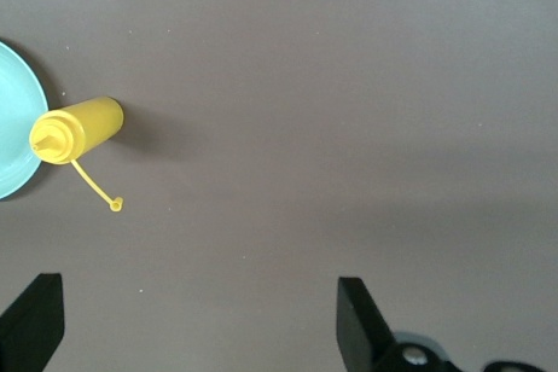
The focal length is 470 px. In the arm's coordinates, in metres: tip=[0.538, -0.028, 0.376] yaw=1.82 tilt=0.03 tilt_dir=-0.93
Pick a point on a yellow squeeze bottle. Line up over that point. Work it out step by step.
Yellow squeeze bottle: at (64, 133)
Going straight down, the gripper lands at: (230, 127)
Error right in the image ≈ -0.132 m
Error up in the image ≈ 0.019 m
Image right, in the arm's axes = (cos(yaw), sin(yaw)) = (cos(1.82), sin(1.82)) = (-0.247, 0.969)
Image up, in the arm's axes = (-sin(yaw), cos(yaw)) = (-0.969, -0.247)
Move = error right × image right + error up × image up = -0.132 × (-0.247, 0.969) + 0.019 × (-0.969, -0.247) = (0.014, -0.133) m
New position = tip + move = (0.538, -0.028) + (0.014, -0.133) = (0.552, -0.161) m
Length of the move = √(0.014² + (-0.133)²) = 0.134 m
Lined up before the move (within 0.02 m)? 0.134 ≥ 0.02, so no
